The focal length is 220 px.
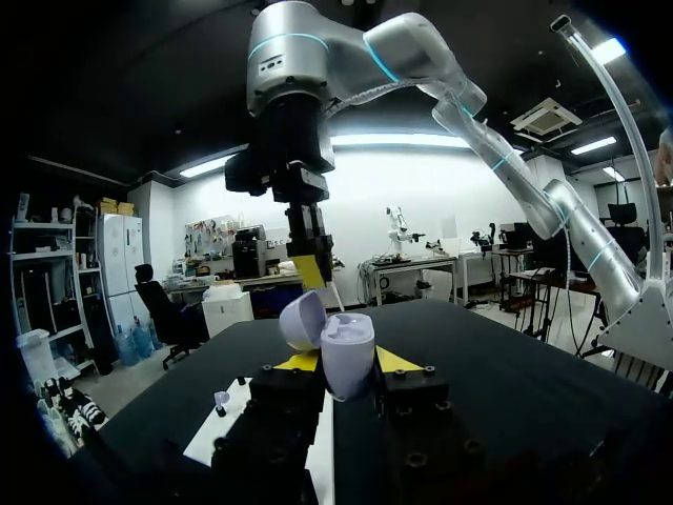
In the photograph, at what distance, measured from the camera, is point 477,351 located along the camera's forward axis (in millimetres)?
309

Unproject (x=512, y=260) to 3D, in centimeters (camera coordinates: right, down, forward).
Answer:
(240.0, -6.9, 269.1)

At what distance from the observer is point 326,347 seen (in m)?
0.09

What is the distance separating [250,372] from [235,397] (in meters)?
0.09

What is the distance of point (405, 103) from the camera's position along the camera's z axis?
250.4cm

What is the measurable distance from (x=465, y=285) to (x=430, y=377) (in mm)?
3071

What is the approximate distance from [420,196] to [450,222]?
64.1cm

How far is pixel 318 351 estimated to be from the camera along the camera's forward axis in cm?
10.4

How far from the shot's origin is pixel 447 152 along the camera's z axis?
10.223 feet

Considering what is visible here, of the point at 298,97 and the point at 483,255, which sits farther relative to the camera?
the point at 483,255

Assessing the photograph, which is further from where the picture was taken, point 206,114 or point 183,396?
point 206,114

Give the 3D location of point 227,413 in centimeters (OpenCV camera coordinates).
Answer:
(-15.5, 18.5, 19.8)

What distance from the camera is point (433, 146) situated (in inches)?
122.30

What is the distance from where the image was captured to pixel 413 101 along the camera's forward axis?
249.2cm

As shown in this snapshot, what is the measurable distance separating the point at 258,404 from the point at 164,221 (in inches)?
162.10

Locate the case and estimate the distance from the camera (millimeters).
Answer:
[347, 357], 90 millimeters

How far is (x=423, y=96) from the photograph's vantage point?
2.44 meters

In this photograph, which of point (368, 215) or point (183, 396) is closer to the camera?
point (183, 396)
